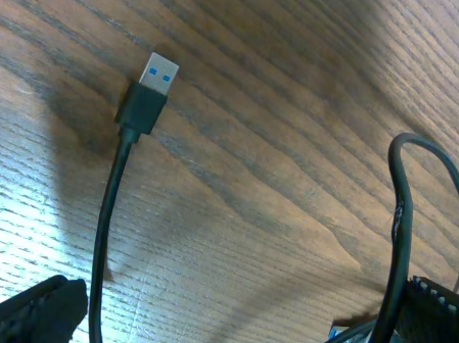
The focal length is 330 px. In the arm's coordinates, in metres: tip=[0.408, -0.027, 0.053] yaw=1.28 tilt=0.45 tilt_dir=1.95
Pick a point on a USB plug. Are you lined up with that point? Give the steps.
USB plug: pixel (139, 111)
Where the gripper would land: (190, 229)
Error right in the image ≈ -0.021 m
Error up in the image ≈ 0.052 m
Image right, in the arm's axes = (cos(yaw), sin(yaw)) = (cos(1.28), sin(1.28)) = (0.287, 0.958)
Image up, in the arm's axes = (-sin(yaw), cos(yaw)) = (-0.958, 0.287)
Move = error right · image right + error up · image up = -0.021 · (0.287, 0.958) + 0.052 · (-0.958, 0.287) = (-0.056, -0.005) m
Target = tip + move = (0.408, -0.027) + (-0.056, -0.005) = (0.352, -0.032) m
Distance to move = √((-0.056)² + (-0.005)²) = 0.056 m
Lined up (within 0.02 m)? 0.056 ≥ 0.02, so no
